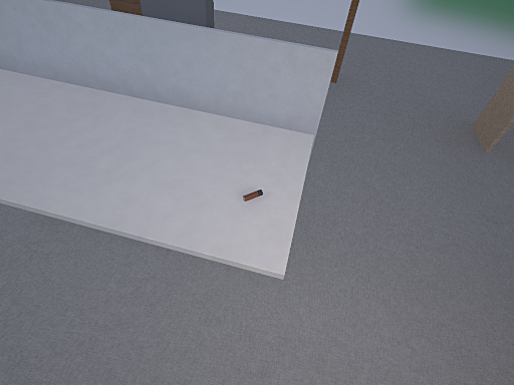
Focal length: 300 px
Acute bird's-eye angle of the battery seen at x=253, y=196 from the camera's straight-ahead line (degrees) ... 55
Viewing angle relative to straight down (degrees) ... 43
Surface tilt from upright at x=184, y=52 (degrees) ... 0
